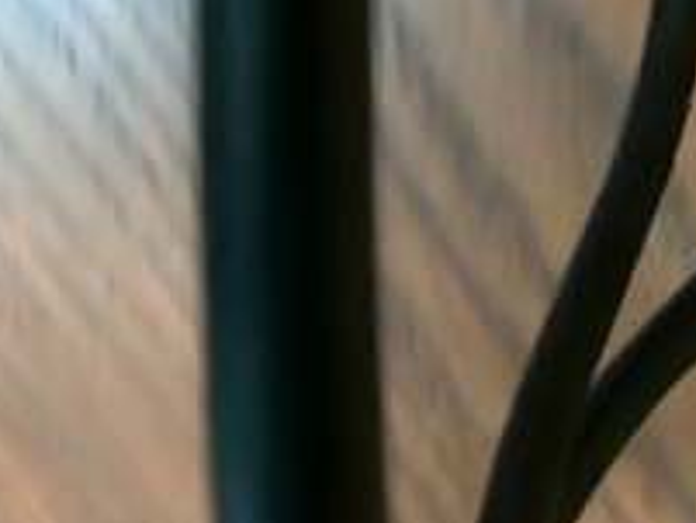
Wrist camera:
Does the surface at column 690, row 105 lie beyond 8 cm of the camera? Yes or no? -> Yes
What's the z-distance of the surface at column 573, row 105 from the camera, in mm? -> 116 mm
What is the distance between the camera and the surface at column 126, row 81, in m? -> 0.130 m
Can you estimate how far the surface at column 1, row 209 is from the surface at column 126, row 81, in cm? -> 3.0 cm
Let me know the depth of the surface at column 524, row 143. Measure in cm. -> 12.1 cm
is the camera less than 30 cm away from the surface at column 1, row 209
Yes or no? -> Yes
